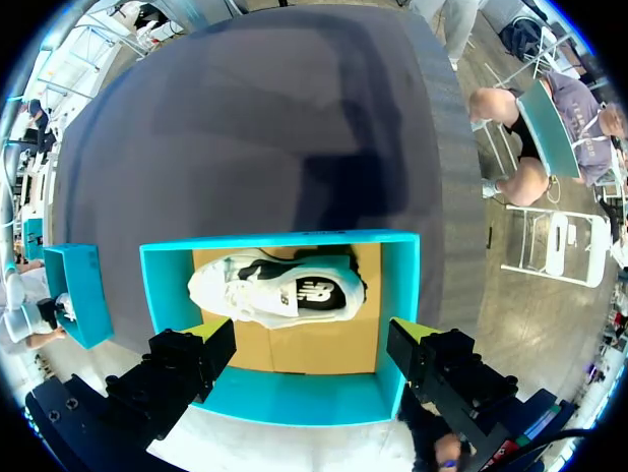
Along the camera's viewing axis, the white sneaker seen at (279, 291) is 0.270 metres out.
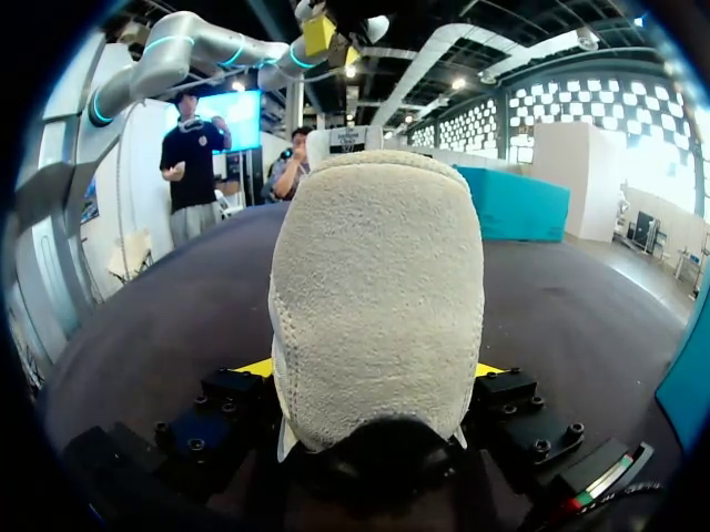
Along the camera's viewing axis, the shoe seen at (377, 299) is 0.058 metres out.
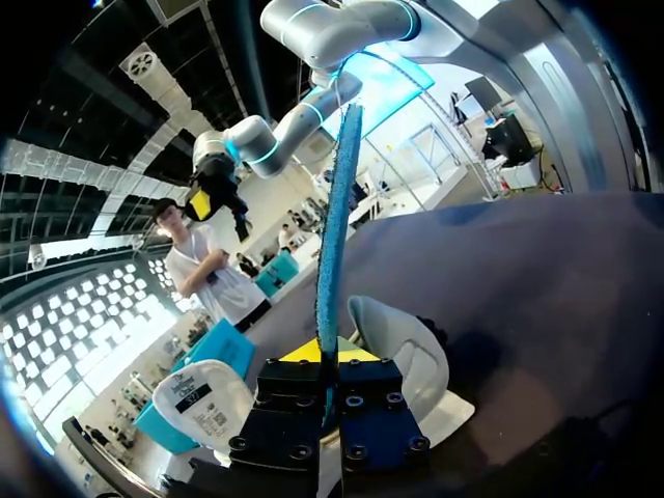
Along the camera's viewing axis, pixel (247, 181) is 5.849 metres out.
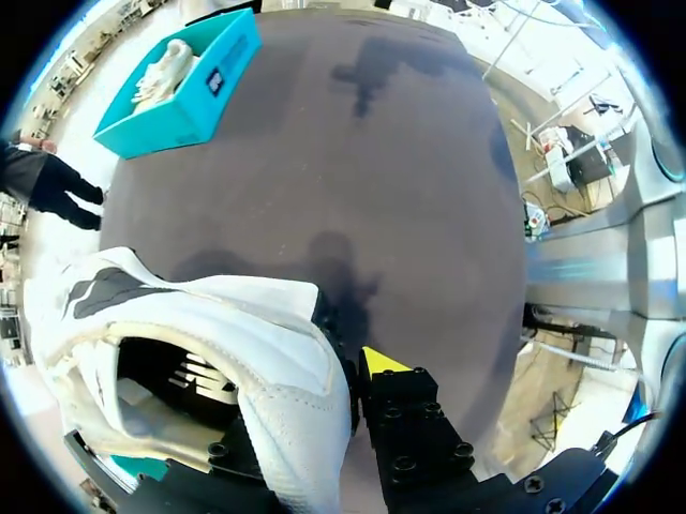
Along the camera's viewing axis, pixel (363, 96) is 0.363 metres out.
